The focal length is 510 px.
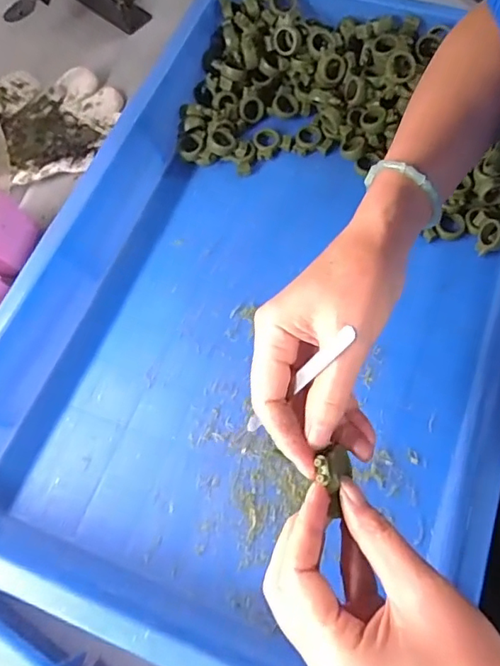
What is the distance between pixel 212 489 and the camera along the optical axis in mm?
413

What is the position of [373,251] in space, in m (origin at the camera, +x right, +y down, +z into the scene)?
(0.069, -0.046, 0.271)

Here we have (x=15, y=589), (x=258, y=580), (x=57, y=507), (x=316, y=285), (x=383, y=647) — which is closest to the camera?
(x=383, y=647)

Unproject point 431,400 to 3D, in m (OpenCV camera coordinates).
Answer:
(0.149, 0.052, 0.407)

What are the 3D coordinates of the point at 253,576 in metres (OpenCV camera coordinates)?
(0.007, 0.170, 0.390)

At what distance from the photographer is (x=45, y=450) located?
44.8cm

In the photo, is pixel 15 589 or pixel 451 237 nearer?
pixel 15 589

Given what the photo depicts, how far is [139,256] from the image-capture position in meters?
0.49

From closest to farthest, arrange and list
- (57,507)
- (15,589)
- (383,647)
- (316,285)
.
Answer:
(383,647) → (316,285) → (15,589) → (57,507)

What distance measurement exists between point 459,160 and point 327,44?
0.790 feet

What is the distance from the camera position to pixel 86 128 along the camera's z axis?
55.0 centimetres

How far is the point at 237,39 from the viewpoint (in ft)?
1.59

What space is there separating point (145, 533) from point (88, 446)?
82 millimetres

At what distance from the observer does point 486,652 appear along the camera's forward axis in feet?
0.76

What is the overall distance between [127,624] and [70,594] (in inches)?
1.58

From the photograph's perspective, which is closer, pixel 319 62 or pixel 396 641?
pixel 396 641

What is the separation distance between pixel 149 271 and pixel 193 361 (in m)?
0.10

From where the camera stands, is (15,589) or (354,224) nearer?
(354,224)

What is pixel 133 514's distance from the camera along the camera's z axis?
421 mm

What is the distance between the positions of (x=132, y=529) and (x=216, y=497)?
6.6 cm

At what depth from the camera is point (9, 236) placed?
476mm

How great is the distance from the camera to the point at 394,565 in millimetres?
251

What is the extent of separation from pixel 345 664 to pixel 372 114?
430 mm
